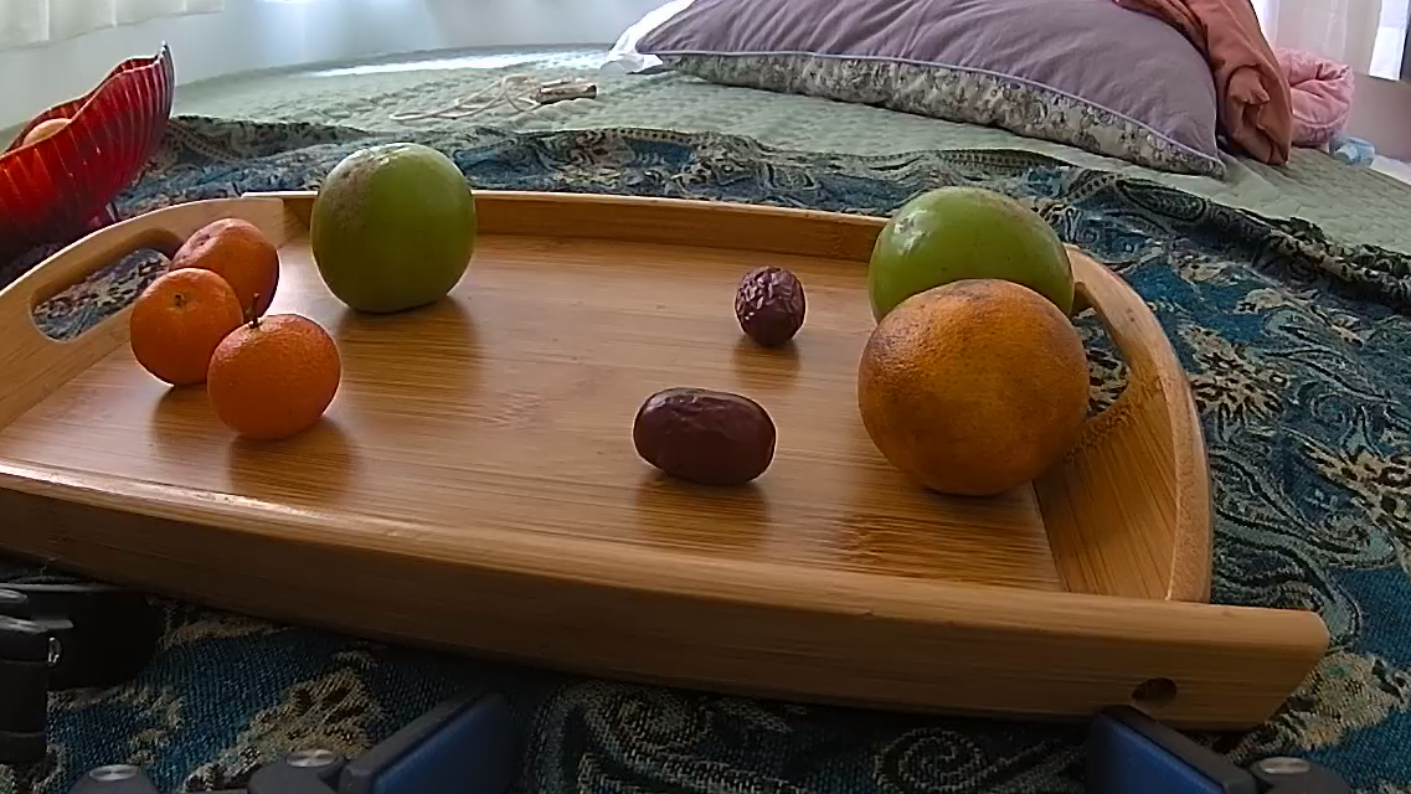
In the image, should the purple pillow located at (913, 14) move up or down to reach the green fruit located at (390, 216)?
down
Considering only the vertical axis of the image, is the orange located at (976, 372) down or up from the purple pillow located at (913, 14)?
down
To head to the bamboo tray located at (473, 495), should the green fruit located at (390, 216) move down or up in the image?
down
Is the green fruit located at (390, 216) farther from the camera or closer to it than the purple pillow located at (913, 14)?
closer
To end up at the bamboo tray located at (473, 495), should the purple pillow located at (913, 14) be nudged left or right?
left
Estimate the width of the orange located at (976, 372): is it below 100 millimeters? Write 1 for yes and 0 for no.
1
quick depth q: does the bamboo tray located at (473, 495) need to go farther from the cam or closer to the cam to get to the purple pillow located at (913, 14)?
farther
